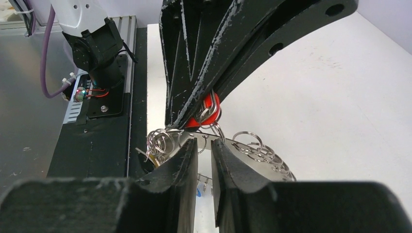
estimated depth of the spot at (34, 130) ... 0.401 m
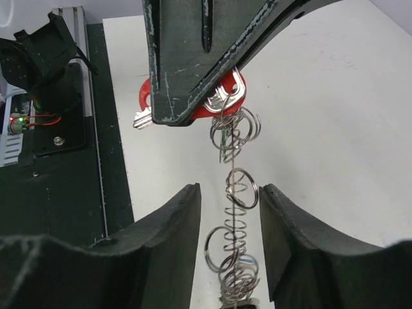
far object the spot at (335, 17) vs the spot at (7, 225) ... the spot at (335, 17)
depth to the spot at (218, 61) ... 0.114 m
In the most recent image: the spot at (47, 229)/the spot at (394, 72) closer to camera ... the spot at (47, 229)
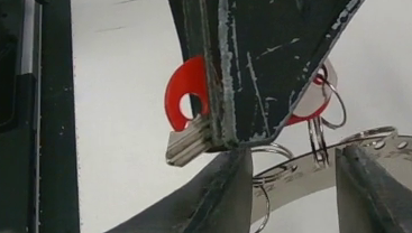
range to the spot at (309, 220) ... 0.359 m
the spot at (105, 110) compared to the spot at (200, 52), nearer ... the spot at (200, 52)
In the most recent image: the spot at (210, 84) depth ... 0.114 m
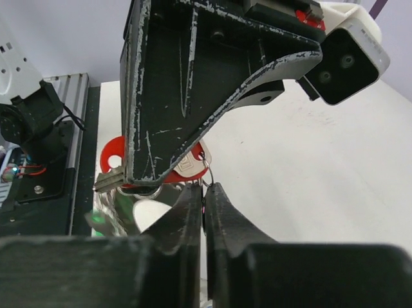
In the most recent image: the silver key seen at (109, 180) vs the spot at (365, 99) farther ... the spot at (365, 99)
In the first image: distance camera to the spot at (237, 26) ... 0.100 m
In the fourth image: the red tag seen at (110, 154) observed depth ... 0.116 m
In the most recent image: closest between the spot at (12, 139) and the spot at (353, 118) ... the spot at (12, 139)
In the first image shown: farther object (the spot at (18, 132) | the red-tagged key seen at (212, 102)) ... the spot at (18, 132)
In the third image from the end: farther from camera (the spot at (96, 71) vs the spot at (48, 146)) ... the spot at (96, 71)
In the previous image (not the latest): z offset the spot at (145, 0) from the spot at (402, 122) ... 0.144 m
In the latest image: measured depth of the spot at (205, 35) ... 0.137 m
